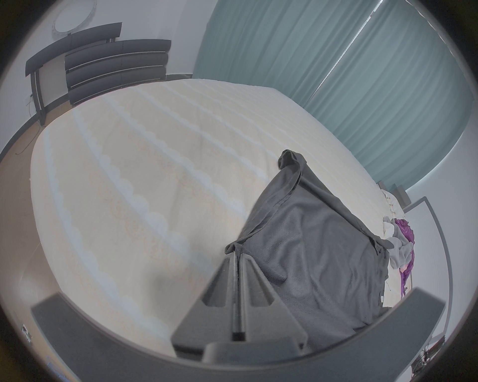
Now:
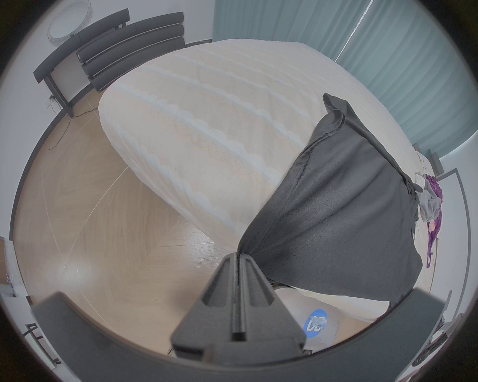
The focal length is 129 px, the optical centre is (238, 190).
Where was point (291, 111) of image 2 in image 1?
[212, 205]
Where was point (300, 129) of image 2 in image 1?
[218, 241]
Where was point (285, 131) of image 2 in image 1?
[187, 252]
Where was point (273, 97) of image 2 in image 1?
[190, 180]
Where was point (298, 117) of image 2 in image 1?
[222, 215]
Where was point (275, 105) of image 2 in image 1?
[186, 196]
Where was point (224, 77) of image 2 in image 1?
[135, 144]
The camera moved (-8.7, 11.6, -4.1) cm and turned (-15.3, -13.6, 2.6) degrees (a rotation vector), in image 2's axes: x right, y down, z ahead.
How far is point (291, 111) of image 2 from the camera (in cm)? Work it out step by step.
Match in image 1: (212, 205)
Lens distortion: too large to triangulate
Depth ≈ 19.4 cm
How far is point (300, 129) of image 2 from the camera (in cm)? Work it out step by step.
Match in image 1: (218, 241)
Lens distortion: too large to triangulate
Depth ≈ 18.3 cm
